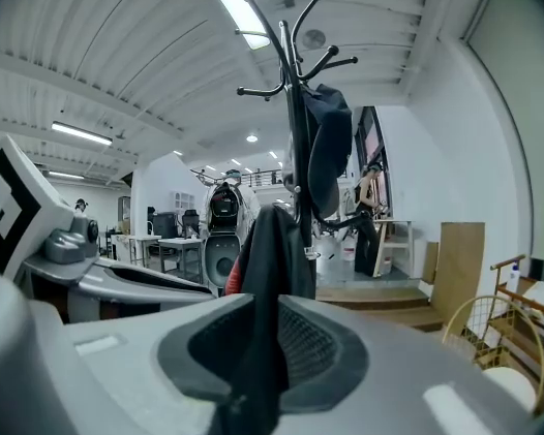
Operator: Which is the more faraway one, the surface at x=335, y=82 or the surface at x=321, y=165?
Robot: surface at x=335, y=82
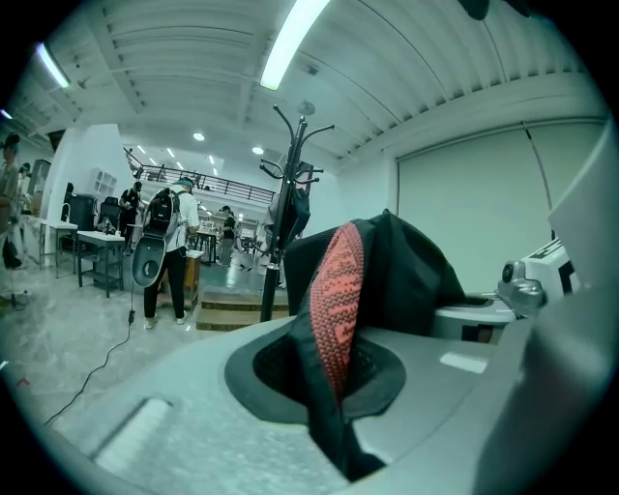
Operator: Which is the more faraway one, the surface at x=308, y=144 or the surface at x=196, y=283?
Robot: surface at x=308, y=144
